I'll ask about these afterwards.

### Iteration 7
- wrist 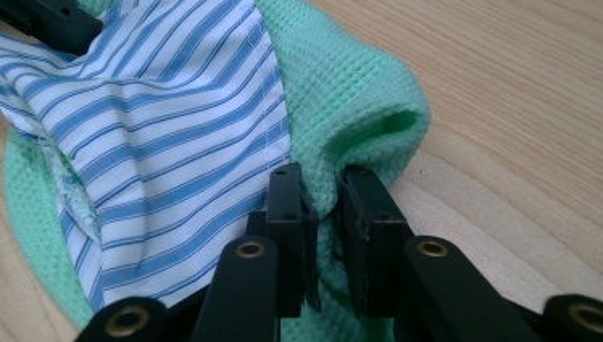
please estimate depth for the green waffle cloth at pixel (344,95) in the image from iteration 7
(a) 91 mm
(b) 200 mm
(a)

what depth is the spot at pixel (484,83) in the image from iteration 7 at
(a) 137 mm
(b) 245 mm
(a)


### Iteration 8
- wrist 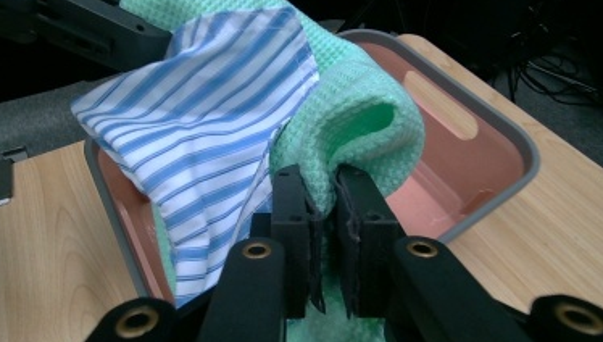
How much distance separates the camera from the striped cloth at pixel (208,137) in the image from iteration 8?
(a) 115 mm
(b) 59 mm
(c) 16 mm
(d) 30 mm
(a)

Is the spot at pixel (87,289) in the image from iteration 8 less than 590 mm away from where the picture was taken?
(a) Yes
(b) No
(a)


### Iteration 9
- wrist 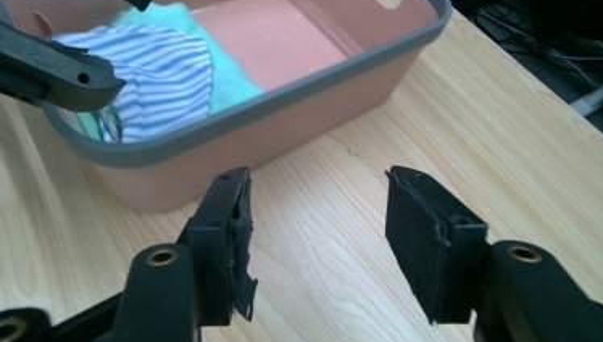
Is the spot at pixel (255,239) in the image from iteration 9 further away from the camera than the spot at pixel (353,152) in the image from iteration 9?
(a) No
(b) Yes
(a)

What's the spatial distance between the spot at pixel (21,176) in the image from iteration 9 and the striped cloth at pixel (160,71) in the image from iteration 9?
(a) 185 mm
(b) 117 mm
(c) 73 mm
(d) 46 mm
(b)

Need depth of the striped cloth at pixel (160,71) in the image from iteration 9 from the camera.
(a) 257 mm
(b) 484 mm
(a)

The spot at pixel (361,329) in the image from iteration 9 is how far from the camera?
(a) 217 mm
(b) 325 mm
(a)

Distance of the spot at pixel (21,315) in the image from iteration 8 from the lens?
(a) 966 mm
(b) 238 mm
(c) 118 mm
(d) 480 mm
(b)

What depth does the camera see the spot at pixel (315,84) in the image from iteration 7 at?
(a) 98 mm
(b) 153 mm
(a)

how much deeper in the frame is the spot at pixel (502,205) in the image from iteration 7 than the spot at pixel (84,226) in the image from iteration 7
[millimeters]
26 mm

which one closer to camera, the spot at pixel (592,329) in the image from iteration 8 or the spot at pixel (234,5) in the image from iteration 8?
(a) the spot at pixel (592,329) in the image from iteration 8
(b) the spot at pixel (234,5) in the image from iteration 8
(a)

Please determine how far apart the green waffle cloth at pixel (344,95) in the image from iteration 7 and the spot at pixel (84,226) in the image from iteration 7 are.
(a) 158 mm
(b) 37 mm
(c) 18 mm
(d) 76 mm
(d)

